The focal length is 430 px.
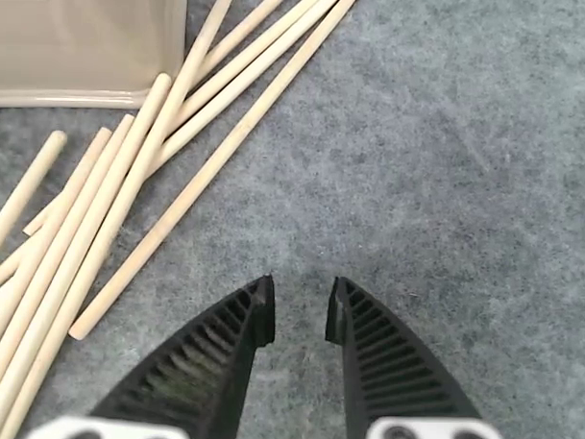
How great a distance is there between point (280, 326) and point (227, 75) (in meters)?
0.107

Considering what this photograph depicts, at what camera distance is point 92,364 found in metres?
0.152

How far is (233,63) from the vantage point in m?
0.189

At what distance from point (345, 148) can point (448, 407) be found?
119 mm

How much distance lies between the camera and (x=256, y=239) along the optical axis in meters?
0.167

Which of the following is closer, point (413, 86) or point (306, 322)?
point (306, 322)

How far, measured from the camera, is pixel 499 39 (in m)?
0.200

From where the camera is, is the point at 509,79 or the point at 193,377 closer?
the point at 193,377

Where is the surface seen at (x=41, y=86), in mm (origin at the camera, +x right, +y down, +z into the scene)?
(-98, -52, 174)

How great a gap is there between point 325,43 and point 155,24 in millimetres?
77

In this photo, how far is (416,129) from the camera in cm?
18.4

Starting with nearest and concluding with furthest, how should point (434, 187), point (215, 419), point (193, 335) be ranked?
point (215, 419) < point (193, 335) < point (434, 187)

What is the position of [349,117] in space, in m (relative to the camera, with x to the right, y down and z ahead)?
(0.024, -0.044, 0.185)

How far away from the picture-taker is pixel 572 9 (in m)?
0.208

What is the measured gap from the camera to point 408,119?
0.609ft

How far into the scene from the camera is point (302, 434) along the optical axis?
14.6 cm

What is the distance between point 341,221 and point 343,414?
70mm

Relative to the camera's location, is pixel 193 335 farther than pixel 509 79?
No

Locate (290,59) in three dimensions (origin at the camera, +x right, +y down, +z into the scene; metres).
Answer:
(-0.001, -0.071, 0.194)

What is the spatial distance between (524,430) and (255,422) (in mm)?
94

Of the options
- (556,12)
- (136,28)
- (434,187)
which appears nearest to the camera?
(136,28)

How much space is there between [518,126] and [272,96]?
10.7 centimetres

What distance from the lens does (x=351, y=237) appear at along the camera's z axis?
169 millimetres
